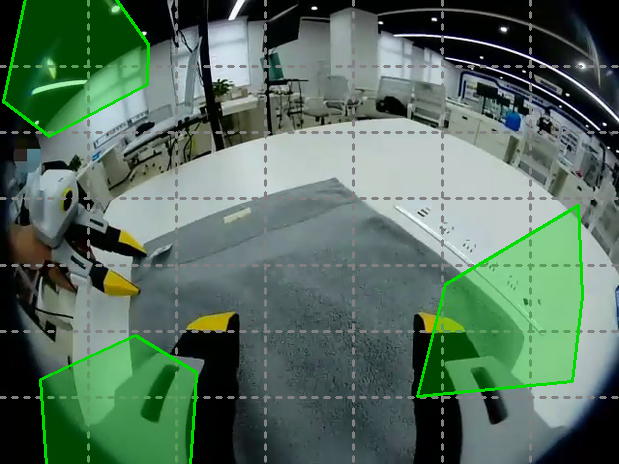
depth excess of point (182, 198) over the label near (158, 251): 113 mm.
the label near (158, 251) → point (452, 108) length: 2720 mm.
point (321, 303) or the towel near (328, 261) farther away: The towel near (328, 261).
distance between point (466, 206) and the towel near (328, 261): 261 mm.
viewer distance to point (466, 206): 284 mm.
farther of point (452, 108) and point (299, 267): Point (452, 108).
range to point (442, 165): 402 mm.
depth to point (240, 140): 2740 mm.
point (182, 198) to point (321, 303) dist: 331 mm.
